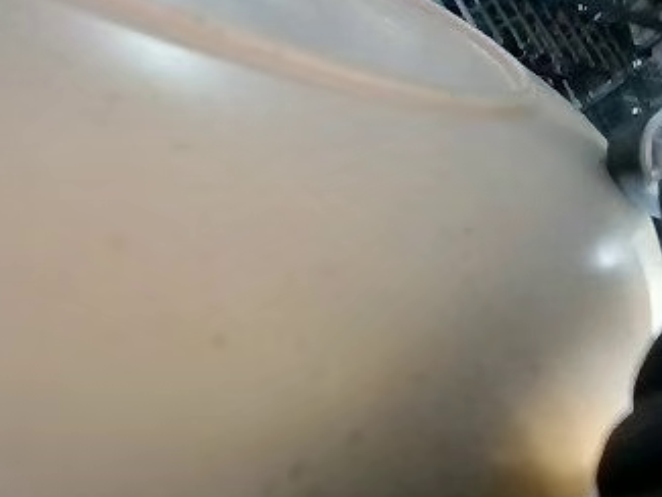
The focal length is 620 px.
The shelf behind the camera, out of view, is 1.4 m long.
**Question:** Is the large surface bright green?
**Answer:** No, the large surface is pale beige.

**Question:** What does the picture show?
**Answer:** It shows a blurry close-up of a shiny, pale beige surface with a curved ridge and dark objects at the right edge.

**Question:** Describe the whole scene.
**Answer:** A smooth, glossy beige surface with a curved ridge near the top fills most of the view, with a few faint darker specks on it. Dark objects show along the right edge, and a dark, grid-like texture is visible in the top right corner. The image is blurry, with bright reflections on the pale surface.

**Question:** How far is point (x=186, y=390) from where the picture was taken? Give it in mm. Reply in plain English.
**Answer:** The distance from the camera to point (x=186, y=390) is 63 millimeters.

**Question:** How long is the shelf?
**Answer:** 1.4 m

**Question:** How far back from the lens is the beige plate located at (x=166, y=255)? Give it in mm. Reply in plain English.
**Answer:** Relative to the camera, the beige plate located at (x=166, y=255) sits at a depth of 65 millimeters.

**Question:** I'd like to know the distance between the beige plate located at (x=166, y=255) and point (x=94, y=212). Give it in mm. Reply in plain English.
**Answer:** The segment joining the beige plate located at (x=166, y=255) and point (x=94, y=212) has a length of 8 millimeters.

